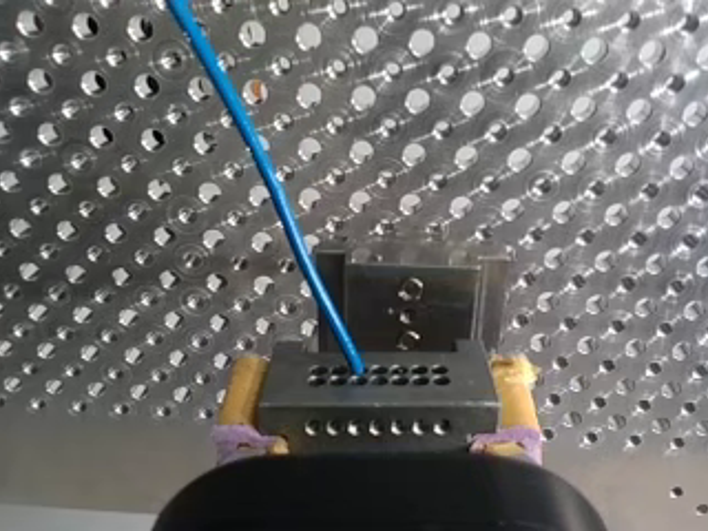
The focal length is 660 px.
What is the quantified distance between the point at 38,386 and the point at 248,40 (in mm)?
190

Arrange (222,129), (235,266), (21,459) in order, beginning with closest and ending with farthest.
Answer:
(222,129), (235,266), (21,459)

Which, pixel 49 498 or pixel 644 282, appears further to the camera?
pixel 49 498

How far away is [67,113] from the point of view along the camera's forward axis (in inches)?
10.17

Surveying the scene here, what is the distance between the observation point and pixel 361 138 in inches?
9.99

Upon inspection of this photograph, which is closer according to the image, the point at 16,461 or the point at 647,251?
the point at 647,251

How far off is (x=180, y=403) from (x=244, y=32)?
0.560 feet

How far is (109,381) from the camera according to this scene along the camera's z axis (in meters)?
0.31

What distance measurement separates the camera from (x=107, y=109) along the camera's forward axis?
10.08 inches

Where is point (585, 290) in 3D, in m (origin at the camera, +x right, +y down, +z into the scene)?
(0.096, 0.011, 0.274)

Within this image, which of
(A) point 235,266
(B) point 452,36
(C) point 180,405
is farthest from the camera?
(C) point 180,405

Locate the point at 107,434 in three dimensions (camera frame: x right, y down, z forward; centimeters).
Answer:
(-12.0, 8.2, 32.6)

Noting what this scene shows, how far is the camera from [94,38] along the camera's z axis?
245 millimetres

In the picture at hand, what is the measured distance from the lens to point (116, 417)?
0.32 metres

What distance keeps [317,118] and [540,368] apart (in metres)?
0.14

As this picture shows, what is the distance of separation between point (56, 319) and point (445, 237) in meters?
0.17

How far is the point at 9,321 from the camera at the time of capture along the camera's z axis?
11.85 inches

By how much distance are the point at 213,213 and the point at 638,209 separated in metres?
0.17

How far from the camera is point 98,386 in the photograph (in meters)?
0.32

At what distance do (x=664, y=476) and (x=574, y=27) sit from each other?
0.21 metres

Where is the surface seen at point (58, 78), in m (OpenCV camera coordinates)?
(-0.109, -0.069, 0.252)

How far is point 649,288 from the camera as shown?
10.71 inches

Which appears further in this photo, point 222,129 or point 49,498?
point 49,498
